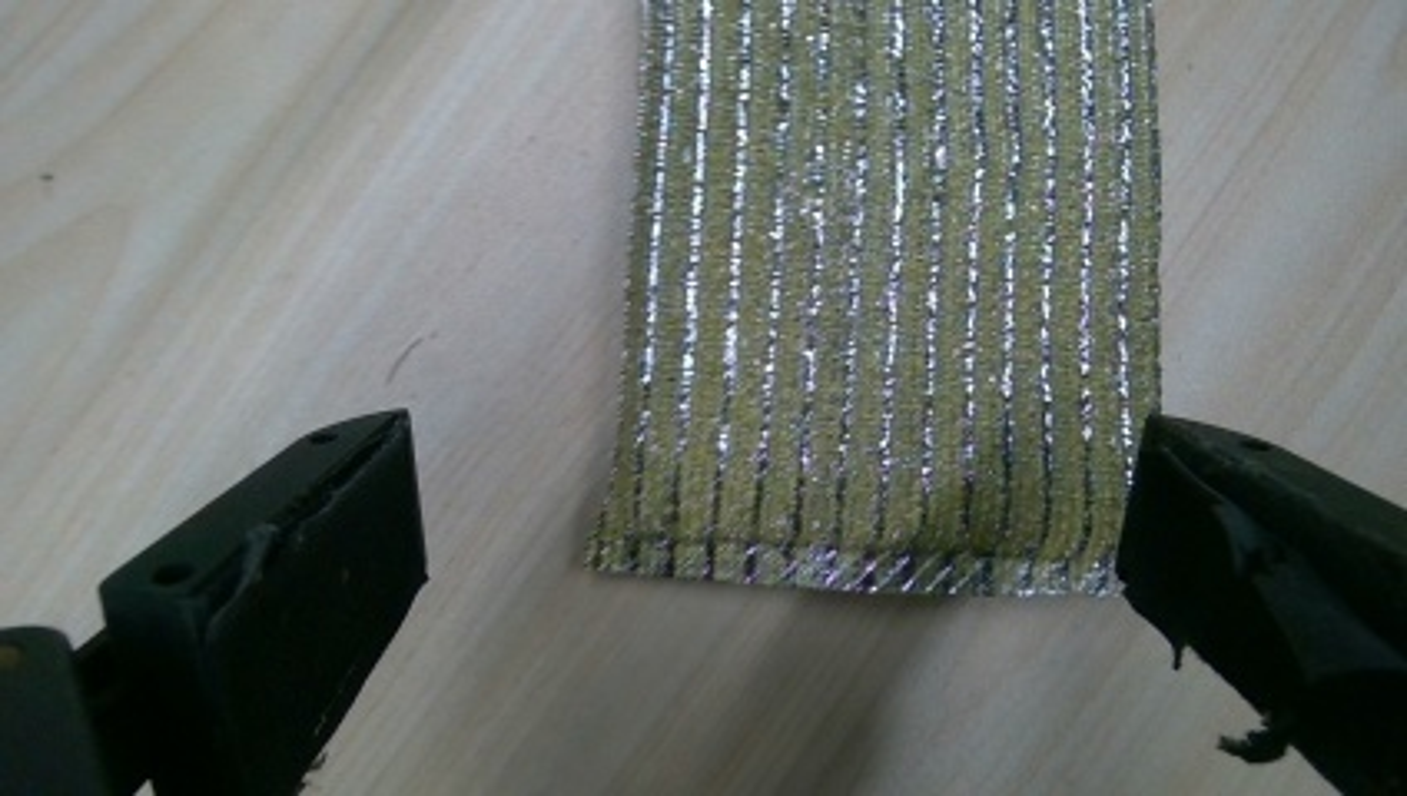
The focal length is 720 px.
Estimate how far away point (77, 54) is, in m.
0.133
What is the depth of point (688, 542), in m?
0.122
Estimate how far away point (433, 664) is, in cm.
12.2
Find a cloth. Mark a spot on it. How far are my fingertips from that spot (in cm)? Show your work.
Where the fingertips would meet: at (765, 446), depth: about 11.4 cm
Cloth: at (887, 300), depth: about 12.8 cm
Ahead = object depth - fingertip depth = 12.8 - 11.4 = 1.4 cm
Right of the fingertips: about 2.3 cm
Down from the fingertips: about -2.5 cm
Straight-line distance = sqrt(ahead^2 + right^2 + down^2) = sqrt(1.4^2 + 2.3^2 + (-2.5)^2) = 3.7 cm
